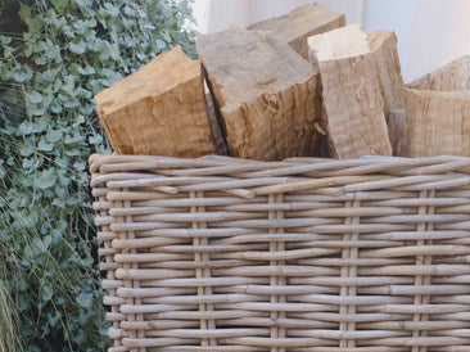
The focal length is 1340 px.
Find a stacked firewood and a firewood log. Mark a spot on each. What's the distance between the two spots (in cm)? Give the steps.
Stacked firewood: at (301, 95), depth ≈ 170.0 cm
Firewood log: at (351, 93), depth ≈ 167.4 cm
Difference across the image ≈ 6.2 cm
Depth difference = 170.0 - 167.4 = 2.6 cm
Distance = sqrt(difference across the image^2 + depth difference^2) = sqrt(6.2^2 + 2.6^2) = 6.7 cm
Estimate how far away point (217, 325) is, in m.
1.723
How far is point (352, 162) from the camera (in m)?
1.646
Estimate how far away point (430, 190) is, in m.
1.654
